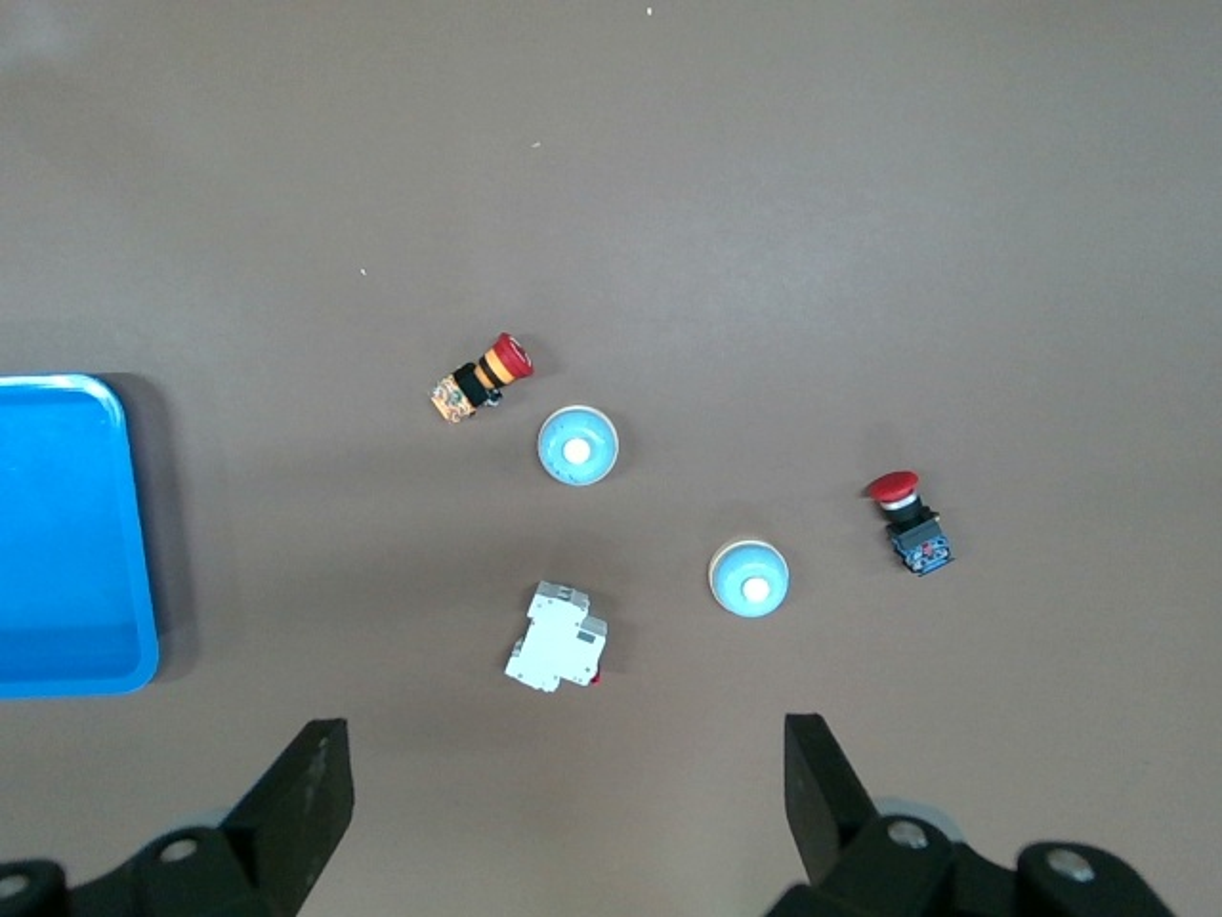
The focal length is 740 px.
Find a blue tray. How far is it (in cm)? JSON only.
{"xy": [79, 631], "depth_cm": 62.7}
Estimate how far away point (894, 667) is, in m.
0.62
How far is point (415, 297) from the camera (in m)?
0.58
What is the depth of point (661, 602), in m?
0.62
